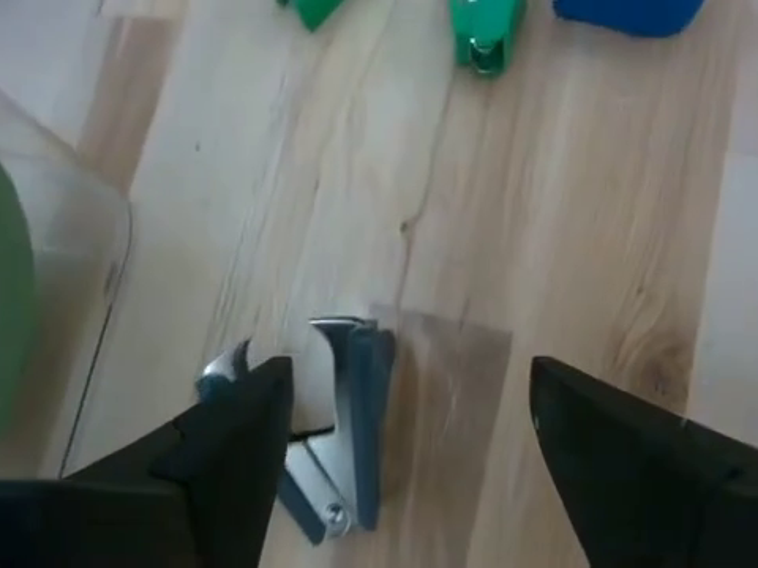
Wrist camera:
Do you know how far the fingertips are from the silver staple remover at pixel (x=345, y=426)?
2.6 cm.
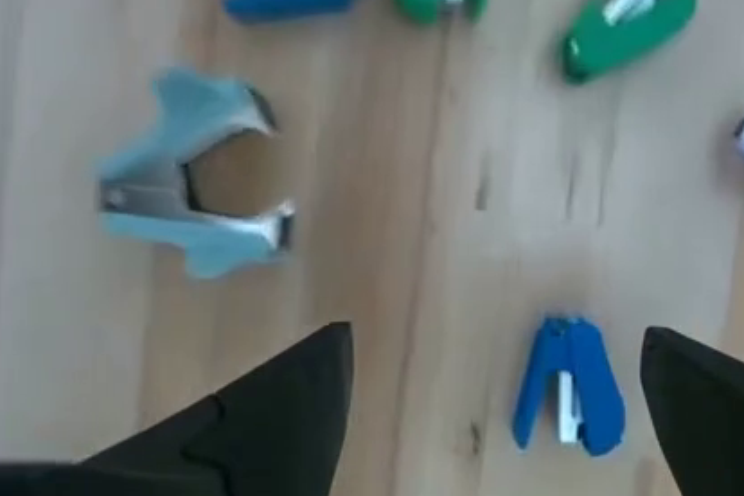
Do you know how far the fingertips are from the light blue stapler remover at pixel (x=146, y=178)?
10.7 cm.
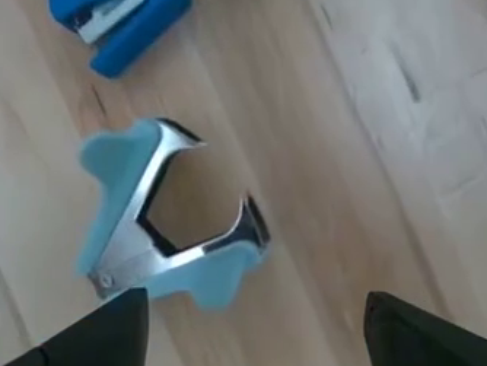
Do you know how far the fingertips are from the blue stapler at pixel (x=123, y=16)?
8.6 cm.
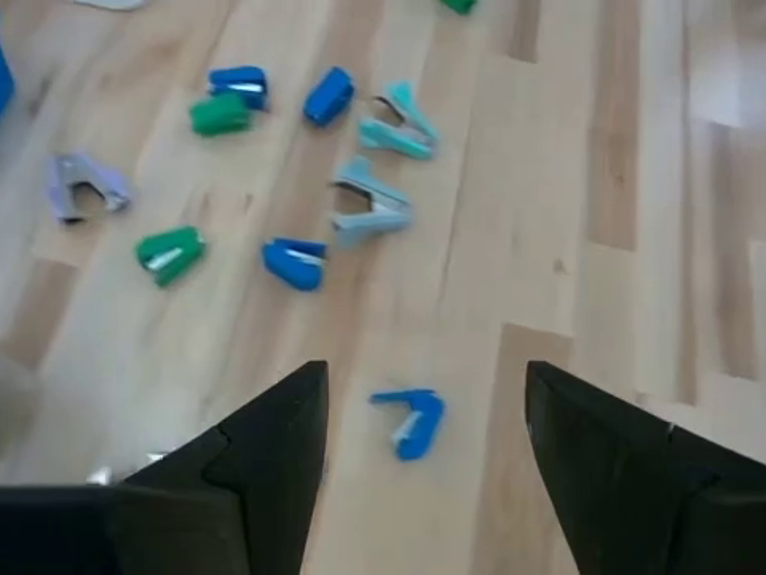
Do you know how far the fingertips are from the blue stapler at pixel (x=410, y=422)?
19.3 cm.
